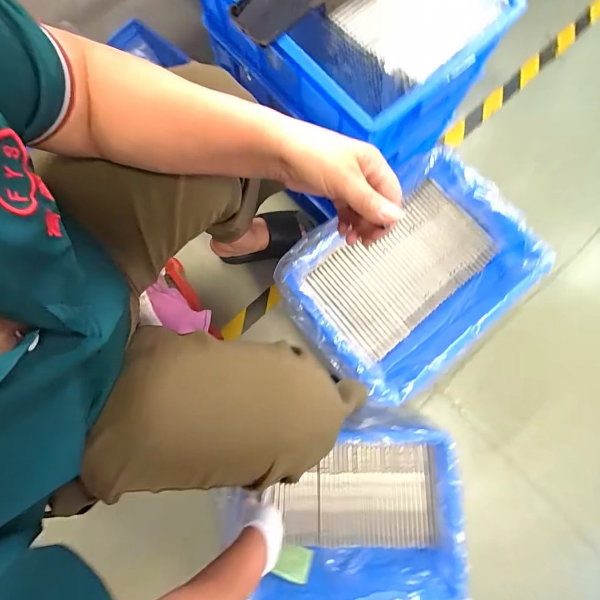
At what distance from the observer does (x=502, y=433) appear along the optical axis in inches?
29.36

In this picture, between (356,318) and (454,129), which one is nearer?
(356,318)

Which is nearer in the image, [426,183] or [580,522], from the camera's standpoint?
[426,183]

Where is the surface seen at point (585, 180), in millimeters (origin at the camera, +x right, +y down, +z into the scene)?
(722, -303, 821)

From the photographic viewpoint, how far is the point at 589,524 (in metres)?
0.737

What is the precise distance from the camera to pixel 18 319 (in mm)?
189

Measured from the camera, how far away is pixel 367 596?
0.592 m

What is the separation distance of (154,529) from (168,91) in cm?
79.2

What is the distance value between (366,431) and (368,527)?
0.213 m

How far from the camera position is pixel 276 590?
0.605 metres

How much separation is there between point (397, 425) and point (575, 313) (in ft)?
2.415

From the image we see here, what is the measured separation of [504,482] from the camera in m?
0.708

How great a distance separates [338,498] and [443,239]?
1.901ft

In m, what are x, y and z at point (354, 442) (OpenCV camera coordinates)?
(0.106, 0.277, 0.630)

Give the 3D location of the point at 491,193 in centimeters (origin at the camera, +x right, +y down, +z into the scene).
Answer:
(36.9, -20.6, 62.6)

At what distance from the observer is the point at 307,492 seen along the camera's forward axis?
0.684 m

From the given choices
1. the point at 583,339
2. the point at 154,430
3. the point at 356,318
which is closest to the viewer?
the point at 154,430

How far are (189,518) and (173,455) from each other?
20.80 inches

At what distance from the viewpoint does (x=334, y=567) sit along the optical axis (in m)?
0.657

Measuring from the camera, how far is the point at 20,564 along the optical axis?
165 millimetres

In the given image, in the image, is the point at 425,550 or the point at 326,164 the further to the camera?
the point at 425,550

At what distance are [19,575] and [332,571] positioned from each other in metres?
0.664

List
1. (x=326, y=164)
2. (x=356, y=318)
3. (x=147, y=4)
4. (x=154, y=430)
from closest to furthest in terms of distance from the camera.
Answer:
(x=326, y=164) < (x=154, y=430) < (x=356, y=318) < (x=147, y=4)
